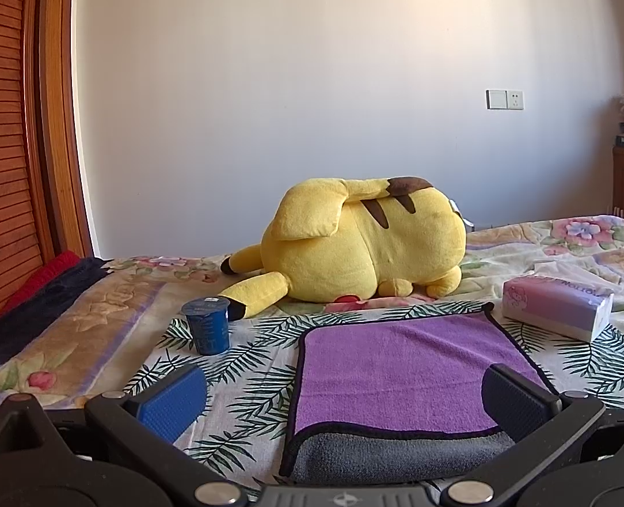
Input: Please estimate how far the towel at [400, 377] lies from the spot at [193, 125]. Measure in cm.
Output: about 156.5 centimeters
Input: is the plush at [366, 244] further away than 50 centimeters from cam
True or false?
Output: true
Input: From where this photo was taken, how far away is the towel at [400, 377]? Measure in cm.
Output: about 47.3 centimeters
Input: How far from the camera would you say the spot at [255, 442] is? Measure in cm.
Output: about 37.5 centimeters
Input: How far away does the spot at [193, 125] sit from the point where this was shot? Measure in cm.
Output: about 173.7 centimeters
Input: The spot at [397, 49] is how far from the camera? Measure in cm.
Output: about 161.2 centimeters
